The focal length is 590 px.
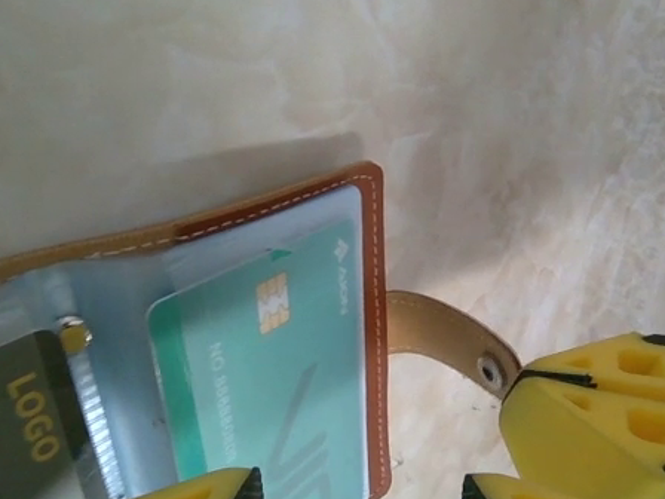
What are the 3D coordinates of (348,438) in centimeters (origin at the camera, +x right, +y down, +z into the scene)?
(0.4, 4.9, 14.8)

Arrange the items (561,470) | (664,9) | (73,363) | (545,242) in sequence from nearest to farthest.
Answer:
(73,363) < (561,470) < (545,242) < (664,9)

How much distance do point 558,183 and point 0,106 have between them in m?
0.23

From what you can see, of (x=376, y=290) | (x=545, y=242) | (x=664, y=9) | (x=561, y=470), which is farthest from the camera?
(x=664, y=9)

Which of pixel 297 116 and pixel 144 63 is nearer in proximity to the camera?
pixel 144 63

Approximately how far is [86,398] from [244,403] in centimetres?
3.1

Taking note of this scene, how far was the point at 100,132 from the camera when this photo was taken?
100 mm

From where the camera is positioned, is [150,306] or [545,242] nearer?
[150,306]

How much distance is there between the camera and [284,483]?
0.13 meters

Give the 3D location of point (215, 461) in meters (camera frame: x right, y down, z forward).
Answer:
(-0.023, 0.042, 0.114)

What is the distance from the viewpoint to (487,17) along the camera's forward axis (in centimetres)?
18.3

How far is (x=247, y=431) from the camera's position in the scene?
118 mm

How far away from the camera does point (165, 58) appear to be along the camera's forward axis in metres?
0.11

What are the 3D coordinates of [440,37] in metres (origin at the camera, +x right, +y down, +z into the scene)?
(0.030, -0.059, 0.166)

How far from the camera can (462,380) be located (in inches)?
8.93

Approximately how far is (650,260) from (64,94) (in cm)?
44.4

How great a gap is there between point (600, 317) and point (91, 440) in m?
0.34

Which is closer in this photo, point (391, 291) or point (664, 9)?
point (391, 291)

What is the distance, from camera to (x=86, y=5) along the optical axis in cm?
9.5

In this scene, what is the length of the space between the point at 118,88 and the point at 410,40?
0.08 metres

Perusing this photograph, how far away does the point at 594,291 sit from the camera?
337 mm

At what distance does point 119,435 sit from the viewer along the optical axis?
101mm

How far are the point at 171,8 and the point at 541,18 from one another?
15.3 cm
